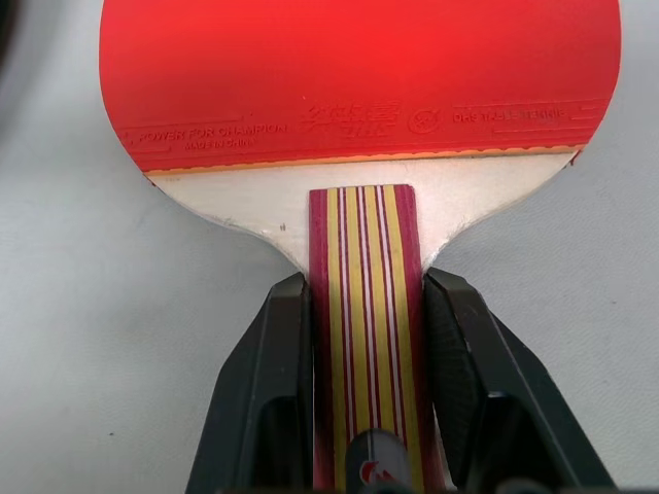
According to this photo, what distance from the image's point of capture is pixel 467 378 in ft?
0.204

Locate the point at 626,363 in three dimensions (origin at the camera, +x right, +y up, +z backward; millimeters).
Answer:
(77, -30, -102)

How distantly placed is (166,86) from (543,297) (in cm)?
11.4

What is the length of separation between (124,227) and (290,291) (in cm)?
6.5

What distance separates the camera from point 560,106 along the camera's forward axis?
0.100 m

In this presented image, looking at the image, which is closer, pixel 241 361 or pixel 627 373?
pixel 241 361

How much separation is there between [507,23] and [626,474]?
4.47 inches

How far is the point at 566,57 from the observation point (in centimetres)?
10.0

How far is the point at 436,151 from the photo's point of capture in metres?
0.100

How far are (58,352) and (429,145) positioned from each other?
4.38 inches

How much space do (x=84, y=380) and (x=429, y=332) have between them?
8.9 centimetres

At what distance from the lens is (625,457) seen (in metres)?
0.095

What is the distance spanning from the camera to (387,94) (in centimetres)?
10.2

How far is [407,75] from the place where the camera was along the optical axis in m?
0.103

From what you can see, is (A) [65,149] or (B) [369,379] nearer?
(B) [369,379]

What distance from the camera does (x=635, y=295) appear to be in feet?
0.351

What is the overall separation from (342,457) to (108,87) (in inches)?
4.19

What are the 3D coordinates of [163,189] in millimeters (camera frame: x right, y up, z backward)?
(-41, 15, -103)

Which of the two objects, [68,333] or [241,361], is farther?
[68,333]

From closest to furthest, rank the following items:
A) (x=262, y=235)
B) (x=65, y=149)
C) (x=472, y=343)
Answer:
(x=472, y=343) → (x=262, y=235) → (x=65, y=149)

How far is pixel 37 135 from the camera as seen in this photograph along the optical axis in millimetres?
125

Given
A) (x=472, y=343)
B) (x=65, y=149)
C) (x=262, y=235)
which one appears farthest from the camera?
(x=65, y=149)

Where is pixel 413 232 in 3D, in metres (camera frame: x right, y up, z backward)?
(0.020, 0.003, -0.092)
